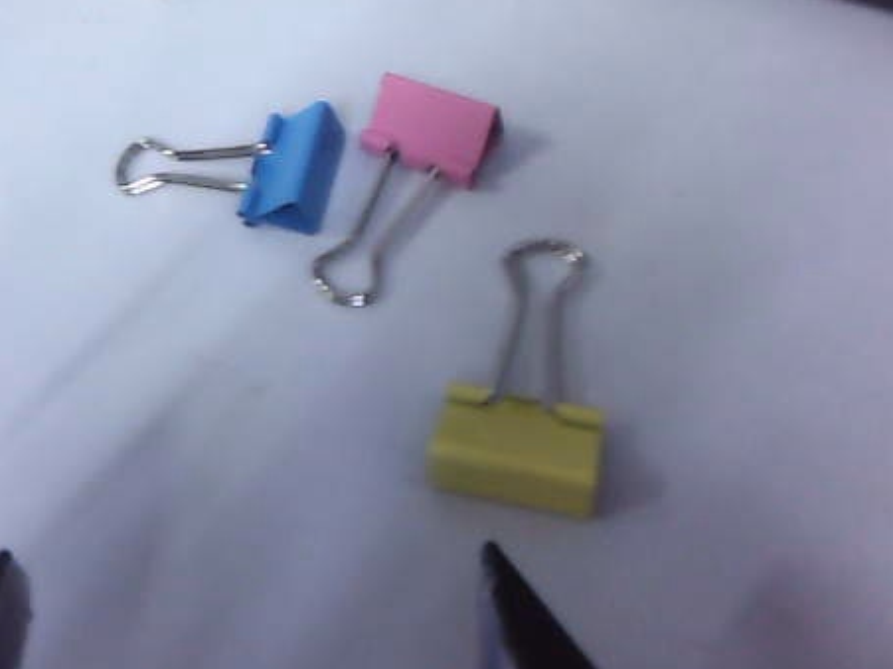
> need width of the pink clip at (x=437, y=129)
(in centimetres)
1.6 centimetres
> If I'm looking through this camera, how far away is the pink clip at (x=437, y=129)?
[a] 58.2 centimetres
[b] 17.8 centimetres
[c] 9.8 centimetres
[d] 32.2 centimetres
b
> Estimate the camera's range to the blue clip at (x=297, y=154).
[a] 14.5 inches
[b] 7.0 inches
b
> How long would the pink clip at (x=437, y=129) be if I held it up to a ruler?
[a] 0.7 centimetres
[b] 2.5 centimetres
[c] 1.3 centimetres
b
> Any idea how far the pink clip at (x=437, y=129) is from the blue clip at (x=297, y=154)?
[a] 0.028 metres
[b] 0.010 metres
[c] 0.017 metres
a
